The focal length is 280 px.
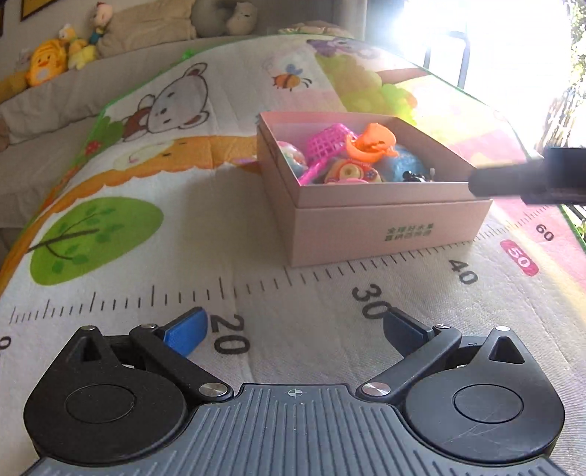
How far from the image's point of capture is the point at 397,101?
18.88 inches

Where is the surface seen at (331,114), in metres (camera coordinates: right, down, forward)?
(0.051, -0.161, 0.332)

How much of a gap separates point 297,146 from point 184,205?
0.162 metres

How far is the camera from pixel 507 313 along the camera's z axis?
0.575 ft

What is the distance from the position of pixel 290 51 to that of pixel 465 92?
0.411 metres

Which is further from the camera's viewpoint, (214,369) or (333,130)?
(333,130)

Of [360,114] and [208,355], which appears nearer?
[208,355]

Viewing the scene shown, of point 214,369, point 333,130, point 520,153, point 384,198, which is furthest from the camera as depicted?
point 520,153

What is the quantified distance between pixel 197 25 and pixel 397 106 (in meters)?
1.026

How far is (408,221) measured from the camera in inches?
7.99

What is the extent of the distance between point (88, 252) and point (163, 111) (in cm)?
50.9

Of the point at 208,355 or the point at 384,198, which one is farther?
the point at 384,198

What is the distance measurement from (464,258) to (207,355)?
9.22 inches

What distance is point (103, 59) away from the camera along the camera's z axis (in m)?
0.823

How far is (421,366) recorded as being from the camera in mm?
68

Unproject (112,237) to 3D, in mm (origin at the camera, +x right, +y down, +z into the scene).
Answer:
(-171, -1, 222)

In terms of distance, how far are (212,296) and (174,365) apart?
4.57 inches

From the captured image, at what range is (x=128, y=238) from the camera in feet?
0.731

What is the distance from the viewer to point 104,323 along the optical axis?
0.151 meters

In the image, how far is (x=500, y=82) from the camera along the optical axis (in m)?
1.462

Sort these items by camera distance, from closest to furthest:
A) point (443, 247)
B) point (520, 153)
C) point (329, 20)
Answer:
point (443, 247) → point (520, 153) → point (329, 20)

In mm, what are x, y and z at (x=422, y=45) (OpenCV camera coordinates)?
(1586, -2386, 2513)

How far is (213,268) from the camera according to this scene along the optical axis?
8.02 inches
